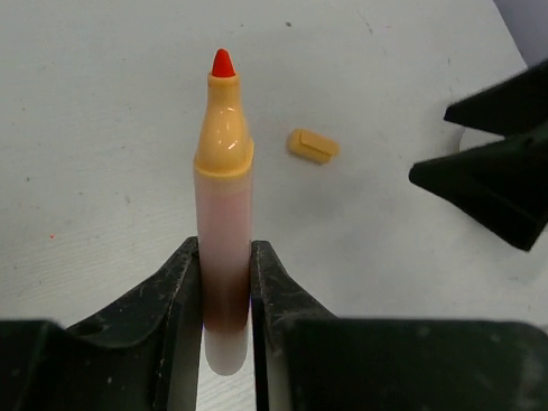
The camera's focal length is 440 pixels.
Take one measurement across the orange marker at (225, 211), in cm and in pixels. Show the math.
Real size ~ 1.4 cm
Opposite edges: (196, 210), (249, 212)
Apparent size = sqrt((249 - 196)**2 + (212 - 210)**2) = 53 px
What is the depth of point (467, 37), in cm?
58.2
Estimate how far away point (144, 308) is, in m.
0.088
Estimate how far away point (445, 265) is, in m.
0.448
